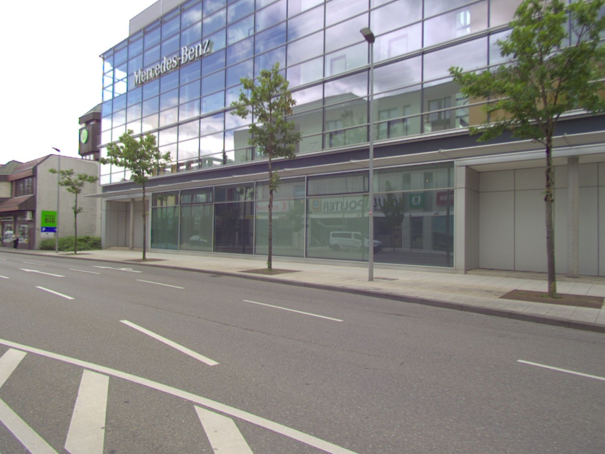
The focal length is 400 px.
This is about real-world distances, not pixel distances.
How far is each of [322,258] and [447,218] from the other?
604cm

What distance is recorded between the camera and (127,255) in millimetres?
25938

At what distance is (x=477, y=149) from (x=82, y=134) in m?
42.5

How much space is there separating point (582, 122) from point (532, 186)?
303cm

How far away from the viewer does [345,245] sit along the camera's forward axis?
61.0 ft

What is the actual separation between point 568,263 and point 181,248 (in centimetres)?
2102

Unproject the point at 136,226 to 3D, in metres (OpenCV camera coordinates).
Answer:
(-14.38, 0.00, 33.52)

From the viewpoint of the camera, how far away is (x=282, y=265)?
60.9 ft

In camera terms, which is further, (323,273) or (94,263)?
(94,263)

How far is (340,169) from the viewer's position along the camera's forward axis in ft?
61.1

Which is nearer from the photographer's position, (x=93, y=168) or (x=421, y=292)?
(x=421, y=292)

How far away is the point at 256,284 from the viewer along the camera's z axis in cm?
1278

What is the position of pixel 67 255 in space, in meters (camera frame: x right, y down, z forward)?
(-16.27, 1.89, 26.56)

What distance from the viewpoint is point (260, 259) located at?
840 inches

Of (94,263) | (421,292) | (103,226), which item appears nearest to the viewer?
(421,292)

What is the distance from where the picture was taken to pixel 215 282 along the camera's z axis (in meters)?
13.0

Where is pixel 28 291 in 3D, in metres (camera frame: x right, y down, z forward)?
(-6.78, 1.56, 9.43)

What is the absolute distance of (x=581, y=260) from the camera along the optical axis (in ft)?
45.4

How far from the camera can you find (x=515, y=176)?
52.6 ft

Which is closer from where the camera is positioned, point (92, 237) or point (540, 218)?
point (540, 218)

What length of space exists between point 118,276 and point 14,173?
3418cm

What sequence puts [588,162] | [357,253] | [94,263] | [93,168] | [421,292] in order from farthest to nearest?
1. [93,168]
2. [94,263]
3. [357,253]
4. [588,162]
5. [421,292]

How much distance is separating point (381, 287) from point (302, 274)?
144 inches
